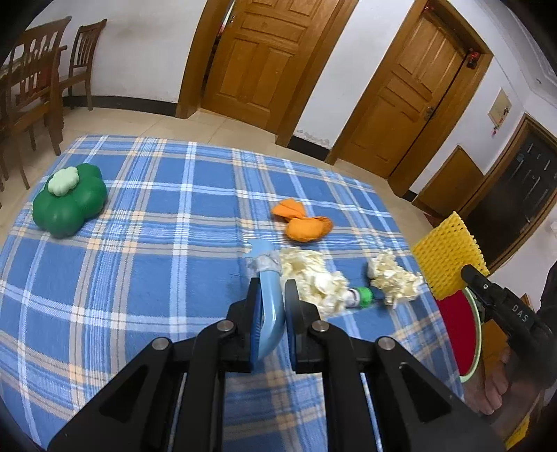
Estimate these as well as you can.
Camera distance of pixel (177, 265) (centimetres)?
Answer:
16.2 centimetres.
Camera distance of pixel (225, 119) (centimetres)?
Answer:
169.3 centimetres.
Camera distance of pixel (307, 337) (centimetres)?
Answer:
7.3 centimetres.
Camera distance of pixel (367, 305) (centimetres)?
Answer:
20.2 centimetres.
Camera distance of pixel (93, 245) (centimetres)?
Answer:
13.8 centimetres.
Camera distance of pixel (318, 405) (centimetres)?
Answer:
12.2 centimetres.
